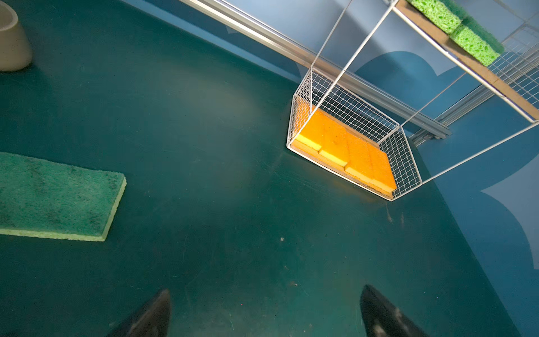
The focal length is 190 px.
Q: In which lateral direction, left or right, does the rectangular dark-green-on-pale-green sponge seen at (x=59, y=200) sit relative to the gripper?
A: Relative to the gripper, the rectangular dark-green-on-pale-green sponge seen at (x=59, y=200) is on the left.
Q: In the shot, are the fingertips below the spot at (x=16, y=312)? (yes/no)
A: No.
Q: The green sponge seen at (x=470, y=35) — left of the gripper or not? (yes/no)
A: no
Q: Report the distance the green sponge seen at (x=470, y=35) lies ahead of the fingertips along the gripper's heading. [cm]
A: To be level with the green sponge seen at (x=470, y=35), the gripper must still advance 20.2 centimetres.
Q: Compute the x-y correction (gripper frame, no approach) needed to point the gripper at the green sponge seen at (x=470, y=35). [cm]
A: The sideways and vertical offset from the gripper's axis to the green sponge seen at (x=470, y=35) is 23.6 centimetres to the right and 12.7 centimetres up.
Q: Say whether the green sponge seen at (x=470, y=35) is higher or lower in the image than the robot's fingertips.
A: The green sponge seen at (x=470, y=35) is higher in the image.
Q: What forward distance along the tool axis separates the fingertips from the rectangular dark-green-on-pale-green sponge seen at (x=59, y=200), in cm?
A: Measured along the approach axis, the fingertips are short of the rectangular dark-green-on-pale-green sponge seen at (x=59, y=200) by 9.3 centimetres.
